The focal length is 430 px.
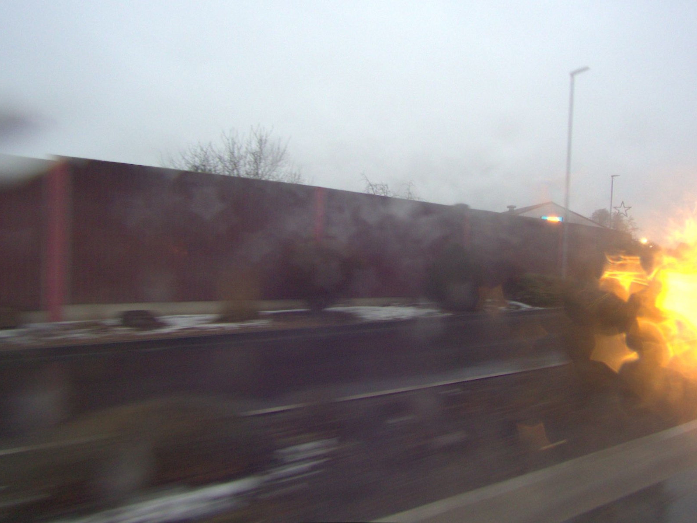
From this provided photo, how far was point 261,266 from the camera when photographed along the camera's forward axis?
11.2 m

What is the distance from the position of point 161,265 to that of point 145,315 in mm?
1919

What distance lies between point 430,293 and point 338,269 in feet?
11.9

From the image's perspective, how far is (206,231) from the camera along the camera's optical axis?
10.5 metres

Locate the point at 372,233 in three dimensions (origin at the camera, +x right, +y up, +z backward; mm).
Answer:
(719, 808, -12920)

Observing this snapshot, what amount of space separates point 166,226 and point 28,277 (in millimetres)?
2807

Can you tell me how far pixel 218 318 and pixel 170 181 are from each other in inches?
131

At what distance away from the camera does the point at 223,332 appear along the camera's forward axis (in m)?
8.19

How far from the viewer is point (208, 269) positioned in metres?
10.5

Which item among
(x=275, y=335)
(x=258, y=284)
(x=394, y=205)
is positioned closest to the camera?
(x=275, y=335)

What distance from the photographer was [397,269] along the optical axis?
13.5 m

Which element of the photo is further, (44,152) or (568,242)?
(568,242)

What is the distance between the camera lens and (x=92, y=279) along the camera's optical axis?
9.30 m

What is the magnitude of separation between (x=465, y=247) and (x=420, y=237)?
1818 mm

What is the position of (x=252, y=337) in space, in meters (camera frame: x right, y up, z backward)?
(-1.88, -1.42, -8.43)

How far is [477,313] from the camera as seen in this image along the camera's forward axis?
473 inches

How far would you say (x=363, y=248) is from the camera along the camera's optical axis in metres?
12.8

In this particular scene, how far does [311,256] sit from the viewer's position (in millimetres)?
10309

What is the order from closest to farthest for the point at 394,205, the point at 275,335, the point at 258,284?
the point at 275,335, the point at 258,284, the point at 394,205

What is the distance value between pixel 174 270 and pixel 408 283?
7.08m

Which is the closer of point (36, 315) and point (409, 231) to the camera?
point (36, 315)

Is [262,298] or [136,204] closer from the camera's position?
[136,204]

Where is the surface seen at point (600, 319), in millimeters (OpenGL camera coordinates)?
(2659, -584, -4494)
